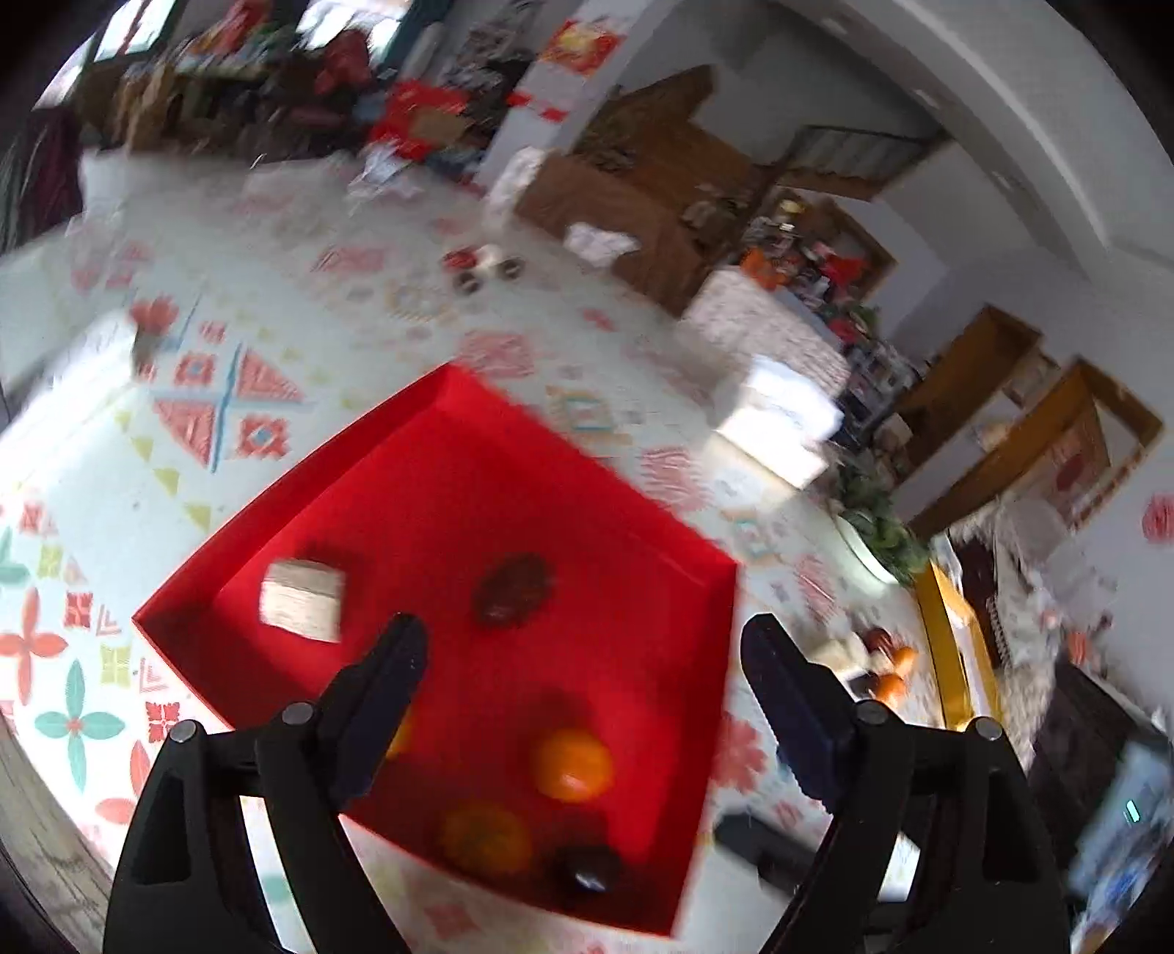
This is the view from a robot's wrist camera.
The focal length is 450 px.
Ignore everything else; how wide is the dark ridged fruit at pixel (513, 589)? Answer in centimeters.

approx. 2.8 centimeters

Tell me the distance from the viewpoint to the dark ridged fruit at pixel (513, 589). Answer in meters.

approx. 0.202 meters

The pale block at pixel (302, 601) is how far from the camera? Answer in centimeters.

approx. 14.1 centimeters

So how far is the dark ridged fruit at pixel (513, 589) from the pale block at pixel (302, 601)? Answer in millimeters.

approx. 95 millimeters

